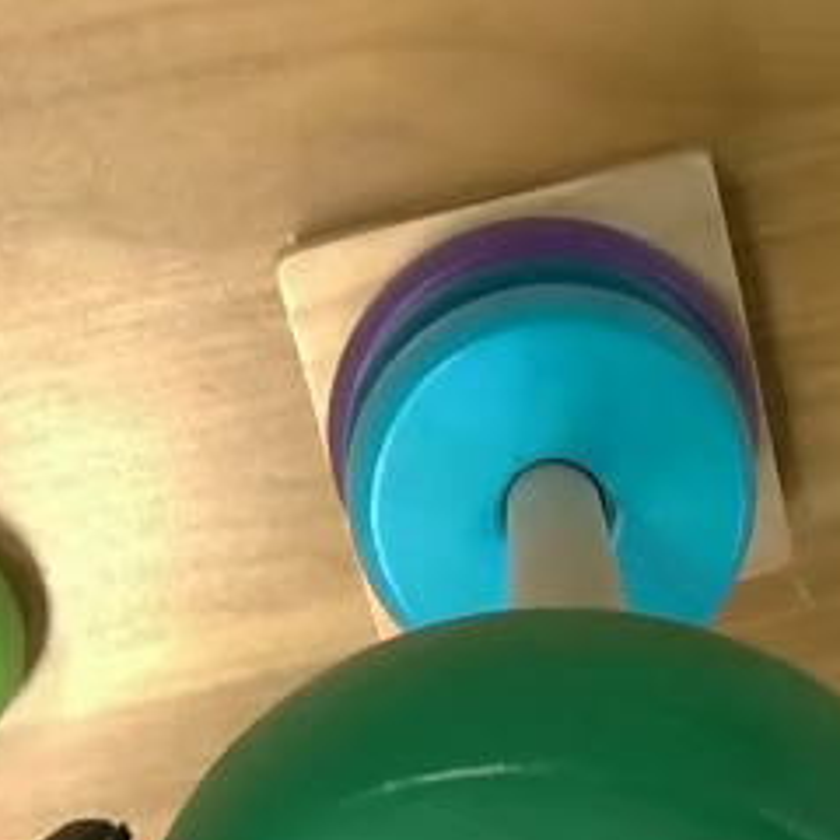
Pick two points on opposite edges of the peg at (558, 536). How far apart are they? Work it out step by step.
True size ≈ 1.3 cm
Endpoints: (509, 539), (607, 534)
Apparent size = √((607 − 509)² + (539 − 534)²) = 98 px
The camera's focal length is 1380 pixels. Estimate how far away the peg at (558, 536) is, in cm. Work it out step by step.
Depth = focal length × true size ÷ apparent size = 1380 × 1.3 ÷ 98 = 18.3 cm
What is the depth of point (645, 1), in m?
0.265
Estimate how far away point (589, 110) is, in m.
0.269
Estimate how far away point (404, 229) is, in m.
0.253
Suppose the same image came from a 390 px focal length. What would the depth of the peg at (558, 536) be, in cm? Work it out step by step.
Depth = focal length × true size ÷ apparent size = 390 × 1.3 ÷ 98 = 5.2 cm
